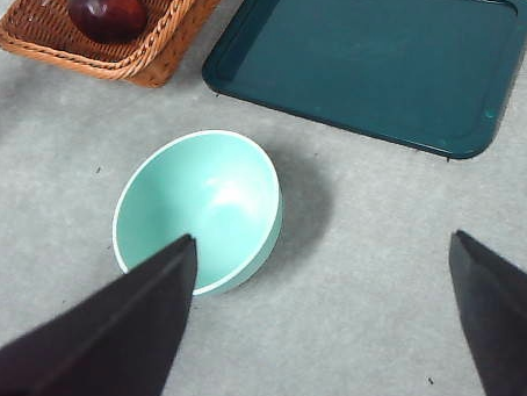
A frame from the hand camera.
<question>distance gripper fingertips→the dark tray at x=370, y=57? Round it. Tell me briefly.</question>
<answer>Estimated at 14 inches.</answer>
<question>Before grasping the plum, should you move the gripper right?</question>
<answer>no</answer>
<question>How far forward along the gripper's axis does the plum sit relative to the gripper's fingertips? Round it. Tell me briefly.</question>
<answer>About 15 inches along the axis.</answer>
